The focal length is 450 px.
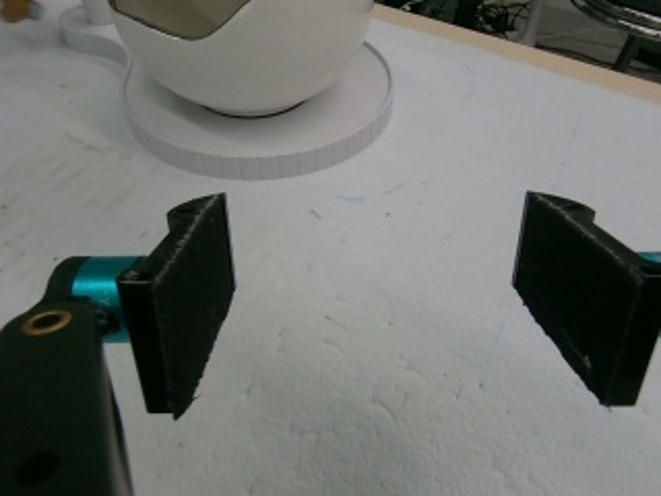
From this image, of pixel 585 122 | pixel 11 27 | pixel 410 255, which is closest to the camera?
pixel 410 255

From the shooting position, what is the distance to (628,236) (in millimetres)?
218

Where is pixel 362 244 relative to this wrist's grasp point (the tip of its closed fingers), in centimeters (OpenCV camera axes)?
(0.4, -0.8, 9.8)

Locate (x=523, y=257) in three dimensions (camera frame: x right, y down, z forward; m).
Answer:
(0.049, 0.002, 0.112)

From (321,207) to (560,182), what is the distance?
133mm

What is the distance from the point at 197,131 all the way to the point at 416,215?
126 millimetres

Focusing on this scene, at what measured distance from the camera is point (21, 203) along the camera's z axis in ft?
0.73

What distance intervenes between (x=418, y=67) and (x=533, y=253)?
252mm

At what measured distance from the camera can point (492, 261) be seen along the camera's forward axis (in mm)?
206

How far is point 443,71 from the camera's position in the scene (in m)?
0.32

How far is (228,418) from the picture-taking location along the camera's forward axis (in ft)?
0.52

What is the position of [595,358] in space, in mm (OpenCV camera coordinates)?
(50, 21, 84)

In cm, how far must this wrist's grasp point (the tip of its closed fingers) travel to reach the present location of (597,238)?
5.0

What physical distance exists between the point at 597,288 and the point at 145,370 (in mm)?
83

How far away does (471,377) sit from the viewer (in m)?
0.17

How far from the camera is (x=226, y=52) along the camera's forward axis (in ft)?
0.64

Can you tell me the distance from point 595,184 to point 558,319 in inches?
7.18

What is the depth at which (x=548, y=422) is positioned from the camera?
0.16 metres

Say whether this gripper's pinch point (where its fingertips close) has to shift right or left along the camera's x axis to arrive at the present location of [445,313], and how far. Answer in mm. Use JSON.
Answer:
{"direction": "right", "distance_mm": 37}

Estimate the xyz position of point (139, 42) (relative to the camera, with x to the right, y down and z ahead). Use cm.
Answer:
(-8.9, -9.6, 20.9)

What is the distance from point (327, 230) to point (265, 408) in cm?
8.9

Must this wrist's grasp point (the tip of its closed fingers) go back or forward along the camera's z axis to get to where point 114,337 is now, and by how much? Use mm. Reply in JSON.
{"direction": "back", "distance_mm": 32}

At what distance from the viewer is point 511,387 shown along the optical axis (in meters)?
0.17

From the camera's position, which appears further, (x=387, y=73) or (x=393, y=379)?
(x=387, y=73)

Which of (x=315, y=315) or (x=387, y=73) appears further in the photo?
(x=387, y=73)

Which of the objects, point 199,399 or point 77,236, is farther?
point 77,236

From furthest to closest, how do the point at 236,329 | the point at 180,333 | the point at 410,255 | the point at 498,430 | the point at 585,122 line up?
the point at 585,122 → the point at 410,255 → the point at 236,329 → the point at 498,430 → the point at 180,333
